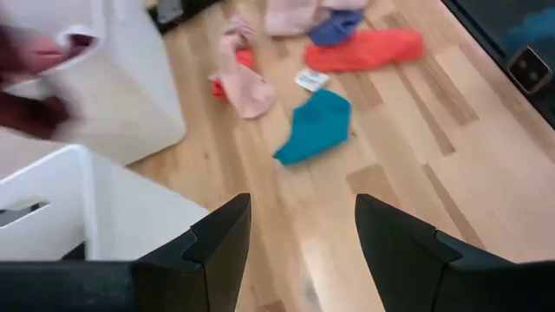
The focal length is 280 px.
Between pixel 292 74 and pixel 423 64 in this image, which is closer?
pixel 423 64

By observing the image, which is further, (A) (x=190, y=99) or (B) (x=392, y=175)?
(A) (x=190, y=99)

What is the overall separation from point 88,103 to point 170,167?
168 mm

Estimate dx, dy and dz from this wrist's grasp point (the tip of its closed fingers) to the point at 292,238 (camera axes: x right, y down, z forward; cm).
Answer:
(0.6, 8.5, 25.7)

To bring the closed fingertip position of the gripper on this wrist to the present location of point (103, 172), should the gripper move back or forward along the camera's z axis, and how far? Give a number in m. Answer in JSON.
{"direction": "forward", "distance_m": 0.121}

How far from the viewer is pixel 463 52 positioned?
1.218 ft

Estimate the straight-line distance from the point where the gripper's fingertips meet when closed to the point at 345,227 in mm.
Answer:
260

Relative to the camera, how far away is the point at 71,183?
10.76 inches

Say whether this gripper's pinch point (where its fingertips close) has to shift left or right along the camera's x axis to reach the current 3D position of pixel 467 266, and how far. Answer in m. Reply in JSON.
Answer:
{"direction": "right", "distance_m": 0.027}

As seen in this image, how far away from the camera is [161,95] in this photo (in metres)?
0.423

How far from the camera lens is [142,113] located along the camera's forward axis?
38.1 cm

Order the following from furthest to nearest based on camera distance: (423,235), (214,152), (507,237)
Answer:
(214,152) > (507,237) > (423,235)

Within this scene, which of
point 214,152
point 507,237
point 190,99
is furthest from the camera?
point 190,99

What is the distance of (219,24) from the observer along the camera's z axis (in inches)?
21.38

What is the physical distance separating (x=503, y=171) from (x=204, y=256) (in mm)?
369

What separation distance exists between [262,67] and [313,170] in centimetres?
20.6

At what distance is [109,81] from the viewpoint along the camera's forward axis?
312mm

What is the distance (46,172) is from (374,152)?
0.356m

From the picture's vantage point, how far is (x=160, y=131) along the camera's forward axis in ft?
1.417

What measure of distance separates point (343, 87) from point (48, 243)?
1.466ft

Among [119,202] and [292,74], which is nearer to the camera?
[119,202]

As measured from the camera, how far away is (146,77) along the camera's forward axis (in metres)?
0.377

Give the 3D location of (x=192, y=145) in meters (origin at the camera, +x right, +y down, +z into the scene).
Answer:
(-0.147, -0.023, 0.470)

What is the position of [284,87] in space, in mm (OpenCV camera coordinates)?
(7, -113, 447)

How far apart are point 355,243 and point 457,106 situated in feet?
0.707

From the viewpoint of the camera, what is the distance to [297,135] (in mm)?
391

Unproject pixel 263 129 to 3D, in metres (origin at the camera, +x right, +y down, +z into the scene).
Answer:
(-0.026, -0.045, 0.434)
